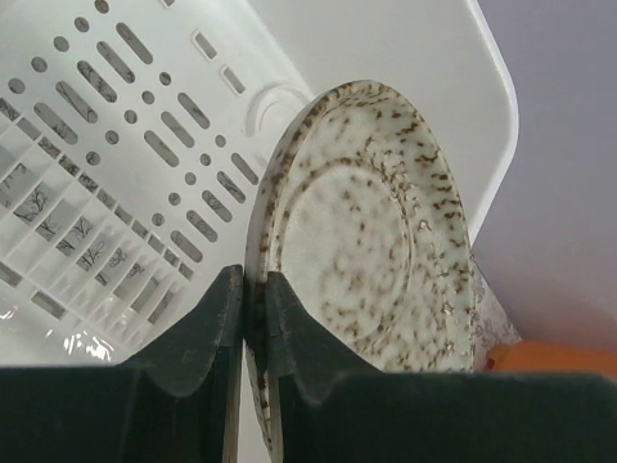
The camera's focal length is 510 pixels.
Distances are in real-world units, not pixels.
Pixel (472,121) and pixel (496,257) sit about 33.1 centimetres from each other.
Pixel (517,445) and pixel (116,281) sit about 29.9 centimetres from each other.
The camera is separated from pixel (85,16) by 28.3 centimetres.
Comparing how far pixel (496,257) and pixel (472,121) are from the camera, the nearer is pixel (472,121).
From the look of it, pixel (109,13) is 29.3 centimetres from the camera.
